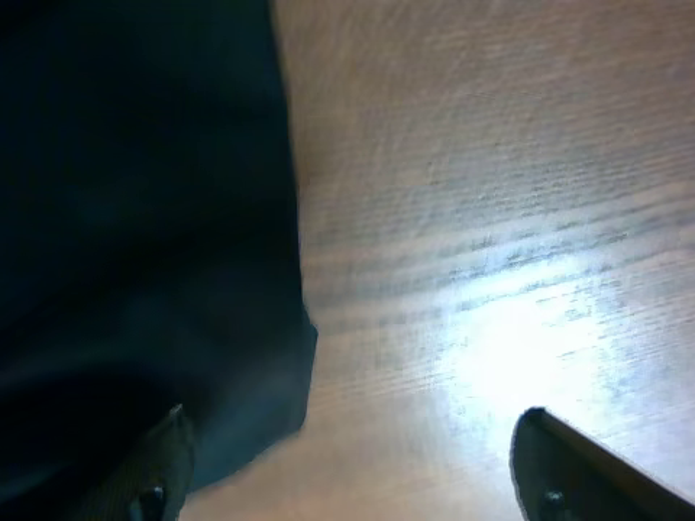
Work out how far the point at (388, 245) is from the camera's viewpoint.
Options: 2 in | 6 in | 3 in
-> 6 in
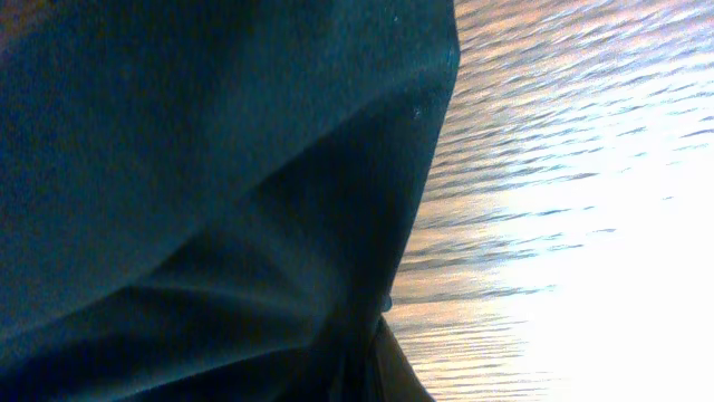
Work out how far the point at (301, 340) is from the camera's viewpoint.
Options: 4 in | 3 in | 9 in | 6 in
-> 4 in
